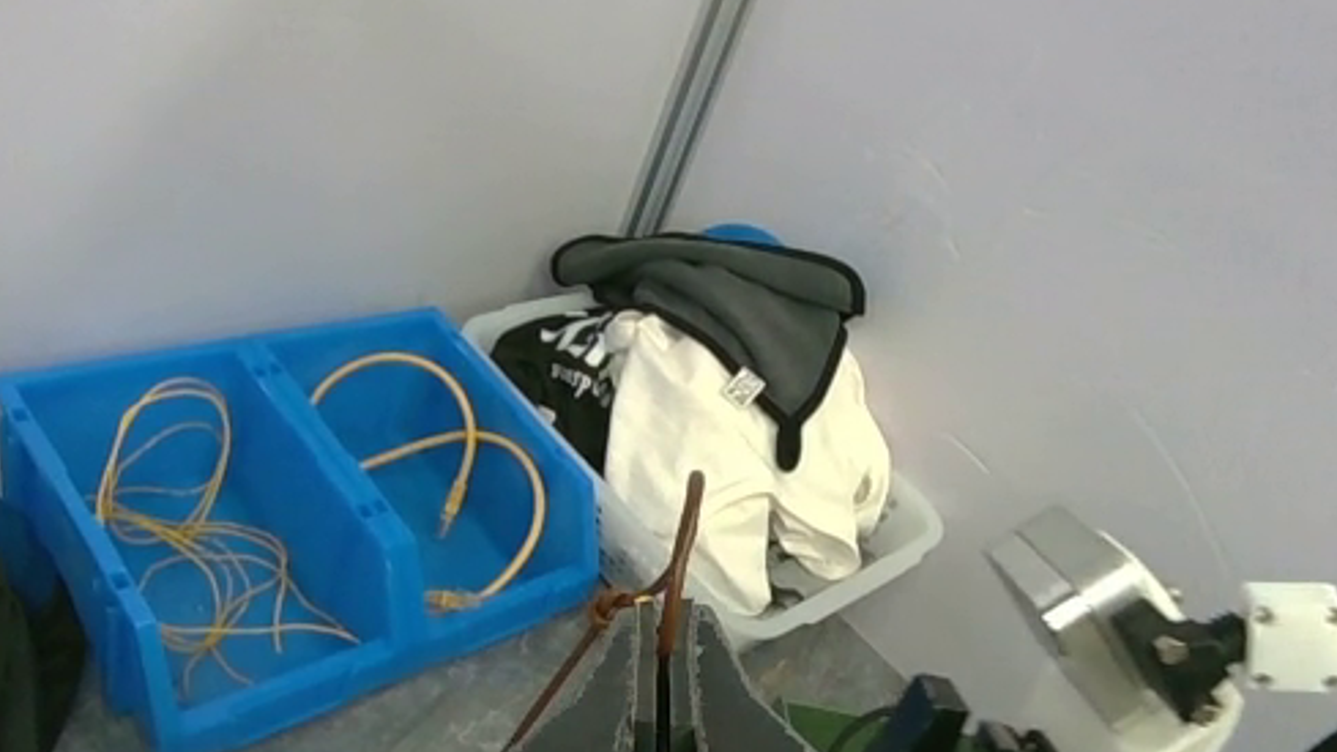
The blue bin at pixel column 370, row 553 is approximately 308 mm in width.
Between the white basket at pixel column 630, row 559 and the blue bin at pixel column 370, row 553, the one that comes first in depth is the blue bin.
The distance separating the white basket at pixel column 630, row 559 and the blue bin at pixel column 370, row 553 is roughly 200 mm.
